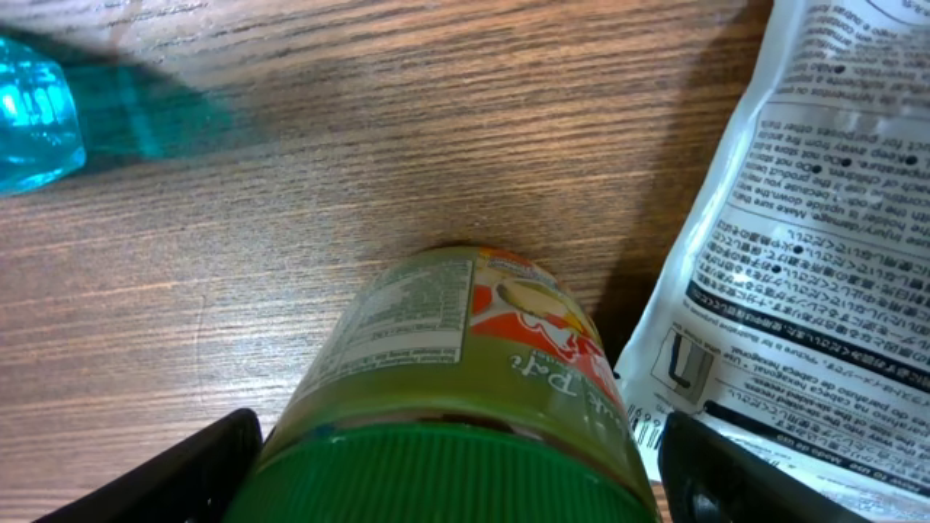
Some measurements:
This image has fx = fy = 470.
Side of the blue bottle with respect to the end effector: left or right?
Left.

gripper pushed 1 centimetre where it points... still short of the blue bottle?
Yep.

